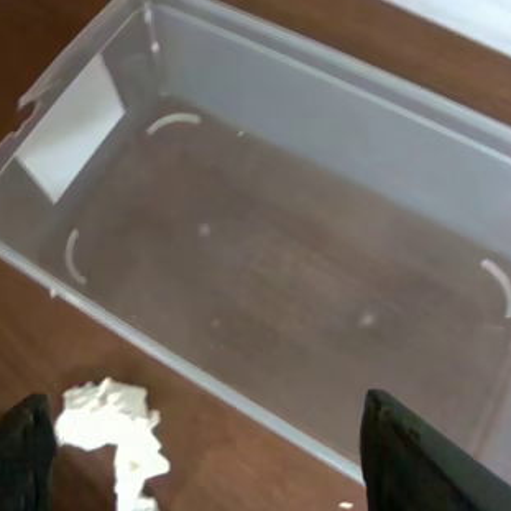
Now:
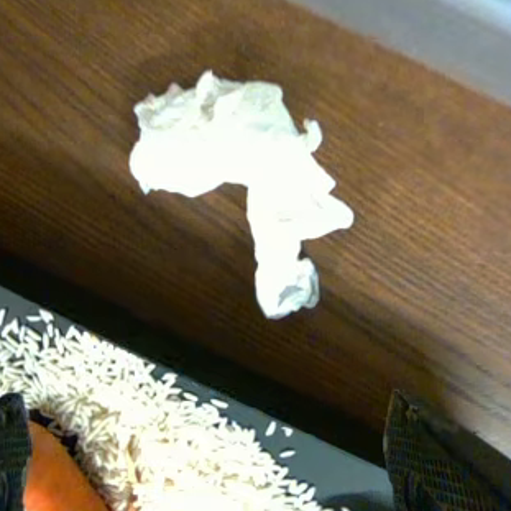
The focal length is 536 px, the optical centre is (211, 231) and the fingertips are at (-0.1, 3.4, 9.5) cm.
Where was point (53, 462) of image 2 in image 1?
out of view
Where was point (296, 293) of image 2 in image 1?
out of view
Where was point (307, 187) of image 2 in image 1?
[147, 447]
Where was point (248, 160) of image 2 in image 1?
[118, 430]
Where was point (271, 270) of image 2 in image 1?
[127, 501]
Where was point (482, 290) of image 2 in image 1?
out of view
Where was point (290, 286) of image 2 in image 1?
out of view
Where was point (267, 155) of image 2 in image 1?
[127, 427]
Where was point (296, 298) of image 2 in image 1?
out of view
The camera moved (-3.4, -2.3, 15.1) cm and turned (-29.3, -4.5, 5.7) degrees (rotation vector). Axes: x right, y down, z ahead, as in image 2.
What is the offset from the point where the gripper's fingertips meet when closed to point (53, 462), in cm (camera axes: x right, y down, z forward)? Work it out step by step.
Match in image 1: out of view, so can't triangulate
Depth by eye ≈ 19.0 cm
Right of the camera = (x - centre x) × depth / focal length = (53 - 211) × 19.0 / 536 = -5.6 cm
Down from the camera = (y - centre y) × depth / focal length = (462 - 231) × 19.0 / 536 = 8.2 cm
From the fingertips = (right, down, depth) - fingertips = (-5.6, 8.2, 19.0) - (-0.1, 3.4, 9.5) = (-5.5, 4.8, 9.5) cm
Between the fingers? no
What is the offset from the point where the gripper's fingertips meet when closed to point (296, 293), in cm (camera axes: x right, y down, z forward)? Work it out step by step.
Match in image 1: out of view, so can't triangulate
Depth by eye ≈ 18.2 cm
Right of the camera = (x - centre x) × depth / focal length = (296 - 211) × 18.2 / 536 = 2.9 cm
Down from the camera = (y - centre y) × depth / focal length = (293 - 231) × 18.2 / 536 = 2.1 cm
From the fingertips = (right, down, depth) - fingertips = (2.9, 2.1, 18.2) - (-0.1, 3.4, 9.5) = (3.0, -1.3, 8.7) cm
Between the fingers? no
